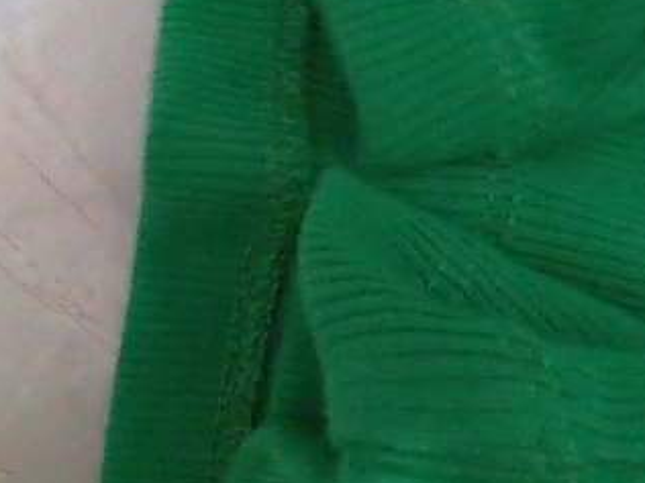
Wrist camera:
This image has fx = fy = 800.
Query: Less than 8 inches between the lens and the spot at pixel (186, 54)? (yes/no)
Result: yes
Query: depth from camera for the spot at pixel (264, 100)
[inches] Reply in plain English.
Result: The spot at pixel (264, 100) lies at roughly 3.5 inches from the camera.
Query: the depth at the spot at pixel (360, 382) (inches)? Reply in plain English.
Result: From the viewpoint of this photo, the spot at pixel (360, 382) is 3.0 inches away.
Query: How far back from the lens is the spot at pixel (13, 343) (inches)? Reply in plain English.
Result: Seen from the camera, the spot at pixel (13, 343) lies at a depth of 3.5 inches.
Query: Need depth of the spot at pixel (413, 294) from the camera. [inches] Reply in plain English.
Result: The spot at pixel (413, 294) sits 3.1 inches from the camera.
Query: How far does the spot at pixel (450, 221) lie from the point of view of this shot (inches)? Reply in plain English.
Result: The spot at pixel (450, 221) lies at roughly 3.5 inches from the camera.
